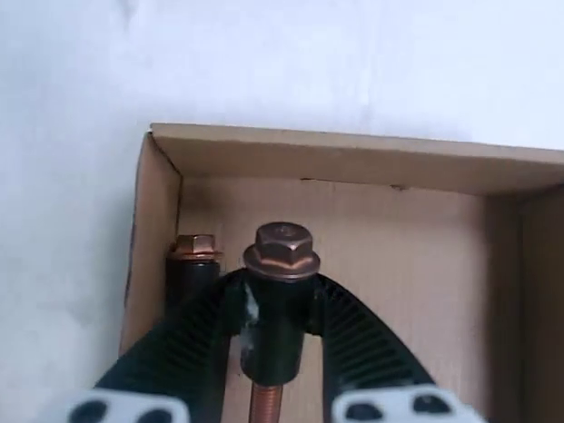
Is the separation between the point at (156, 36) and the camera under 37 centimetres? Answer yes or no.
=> Yes
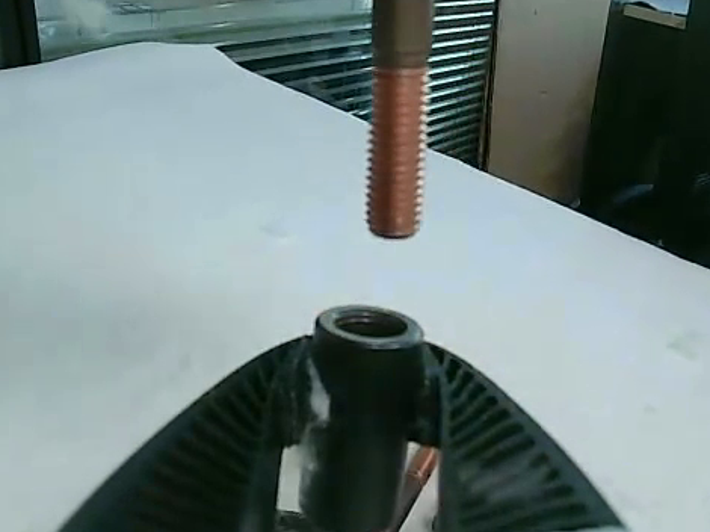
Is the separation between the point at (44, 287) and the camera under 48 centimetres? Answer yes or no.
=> Yes
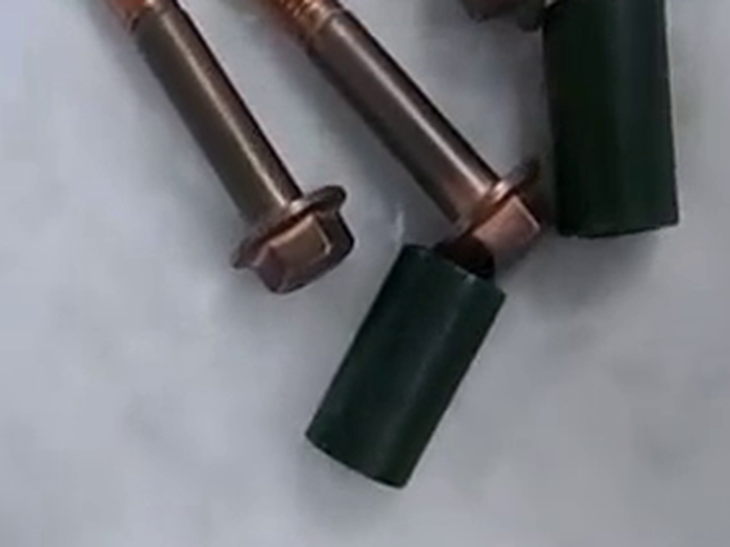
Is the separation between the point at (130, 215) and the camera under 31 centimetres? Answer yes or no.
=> Yes
